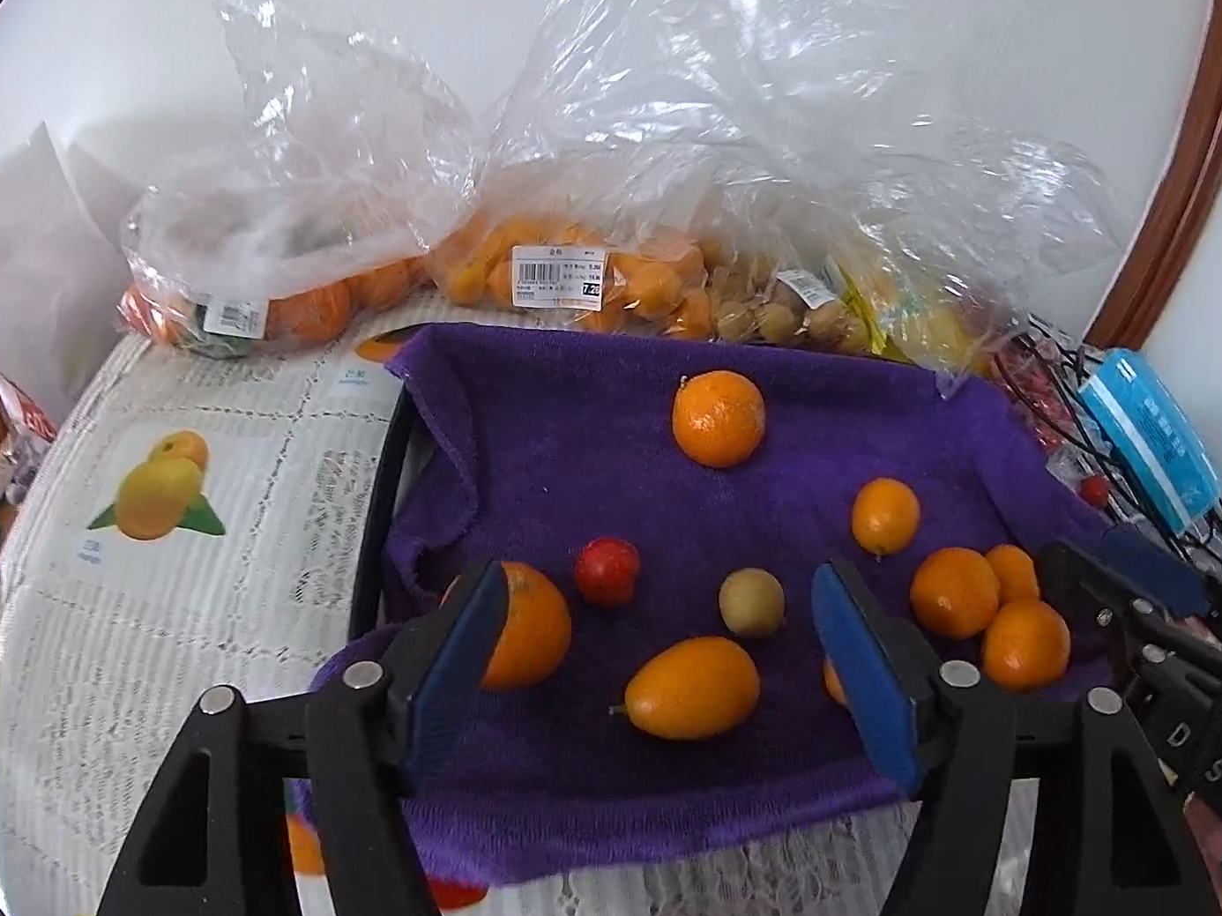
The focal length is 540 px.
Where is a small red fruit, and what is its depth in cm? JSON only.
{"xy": [608, 569], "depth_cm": 18.1}
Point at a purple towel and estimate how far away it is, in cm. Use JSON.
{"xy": [581, 448], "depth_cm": 24.3}
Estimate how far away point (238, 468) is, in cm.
19.1
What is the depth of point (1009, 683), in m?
0.167
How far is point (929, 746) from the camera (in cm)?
6.2
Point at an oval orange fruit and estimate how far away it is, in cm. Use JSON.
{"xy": [692, 687], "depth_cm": 14.8}
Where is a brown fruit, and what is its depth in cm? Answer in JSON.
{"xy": [751, 600], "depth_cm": 18.3}
